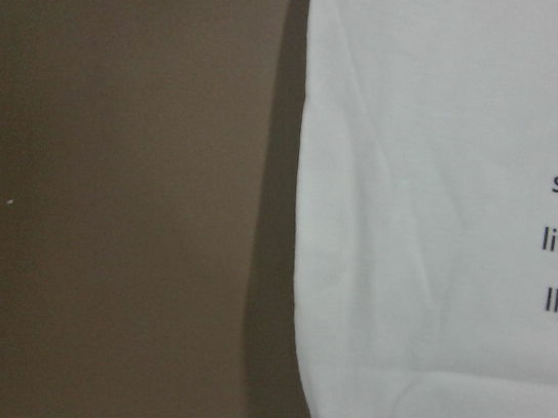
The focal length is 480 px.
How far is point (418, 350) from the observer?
0.19 meters

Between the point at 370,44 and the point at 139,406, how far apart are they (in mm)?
171

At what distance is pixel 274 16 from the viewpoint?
0.20m

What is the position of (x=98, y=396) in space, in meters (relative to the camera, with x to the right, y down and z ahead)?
(-0.069, 0.072, 0.186)

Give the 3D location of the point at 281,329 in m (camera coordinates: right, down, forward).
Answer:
(0.001, 0.048, 0.190)

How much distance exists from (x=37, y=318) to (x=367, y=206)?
135 millimetres

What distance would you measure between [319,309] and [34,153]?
0.415 feet

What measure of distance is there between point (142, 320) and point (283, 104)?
102 mm

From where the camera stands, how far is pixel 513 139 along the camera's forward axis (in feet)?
0.64

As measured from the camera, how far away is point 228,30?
0.19 meters

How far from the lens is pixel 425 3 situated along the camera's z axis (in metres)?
0.20

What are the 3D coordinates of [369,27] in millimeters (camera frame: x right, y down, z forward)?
(37, -75, 196)

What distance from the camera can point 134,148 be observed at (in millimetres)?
191

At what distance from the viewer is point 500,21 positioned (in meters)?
0.20

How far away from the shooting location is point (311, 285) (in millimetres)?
188

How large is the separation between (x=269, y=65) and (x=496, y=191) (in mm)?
107

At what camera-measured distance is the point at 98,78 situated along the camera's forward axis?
19.1cm

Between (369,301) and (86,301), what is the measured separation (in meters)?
0.11
